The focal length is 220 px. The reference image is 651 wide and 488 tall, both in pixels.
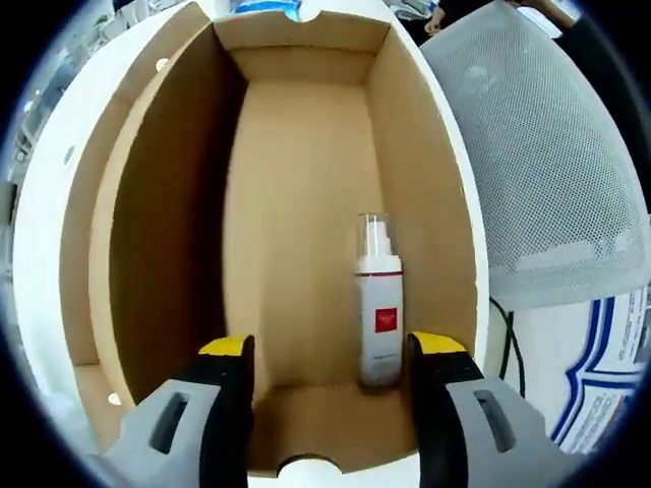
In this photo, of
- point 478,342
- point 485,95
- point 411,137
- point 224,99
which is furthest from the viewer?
point 485,95

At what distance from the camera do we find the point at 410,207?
0.431 feet

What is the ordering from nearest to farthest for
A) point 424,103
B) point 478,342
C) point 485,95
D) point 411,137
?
point 478,342 < point 424,103 < point 411,137 < point 485,95

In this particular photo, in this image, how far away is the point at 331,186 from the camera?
6.49 inches

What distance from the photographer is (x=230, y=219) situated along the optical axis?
14.6 cm

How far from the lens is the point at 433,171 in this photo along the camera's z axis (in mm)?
103

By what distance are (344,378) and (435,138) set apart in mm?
173

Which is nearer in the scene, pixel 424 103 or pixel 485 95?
pixel 424 103

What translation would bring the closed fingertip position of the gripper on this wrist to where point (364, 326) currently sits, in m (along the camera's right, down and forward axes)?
(0.022, 0.002, 0.001)

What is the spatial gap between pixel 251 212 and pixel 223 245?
3.2 centimetres

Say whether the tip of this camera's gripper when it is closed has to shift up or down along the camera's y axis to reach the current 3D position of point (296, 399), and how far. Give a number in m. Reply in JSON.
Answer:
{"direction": "down", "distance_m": 0.060}

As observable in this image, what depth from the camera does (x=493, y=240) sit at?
0.198 metres

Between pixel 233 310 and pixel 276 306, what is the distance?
0.032 meters

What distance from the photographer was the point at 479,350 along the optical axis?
0.239 ft

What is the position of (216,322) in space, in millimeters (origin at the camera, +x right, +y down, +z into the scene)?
(-85, 58, 131)

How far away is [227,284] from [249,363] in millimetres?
69

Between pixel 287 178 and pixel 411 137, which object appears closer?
pixel 411 137

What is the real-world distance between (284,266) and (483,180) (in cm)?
24.3

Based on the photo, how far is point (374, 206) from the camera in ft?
0.556

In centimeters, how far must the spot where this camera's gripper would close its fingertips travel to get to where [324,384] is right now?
6.1

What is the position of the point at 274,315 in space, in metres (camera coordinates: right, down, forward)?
(-0.042, 0.052, 0.142)

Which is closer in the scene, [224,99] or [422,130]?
[422,130]

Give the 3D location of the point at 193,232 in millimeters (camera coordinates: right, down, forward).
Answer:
(-95, -7, 124)

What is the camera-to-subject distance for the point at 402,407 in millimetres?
100

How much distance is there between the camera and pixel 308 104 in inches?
6.82

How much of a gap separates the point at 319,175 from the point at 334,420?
174 millimetres

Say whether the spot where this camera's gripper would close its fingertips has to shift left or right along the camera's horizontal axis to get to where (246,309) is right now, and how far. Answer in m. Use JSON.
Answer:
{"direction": "left", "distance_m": 0.059}
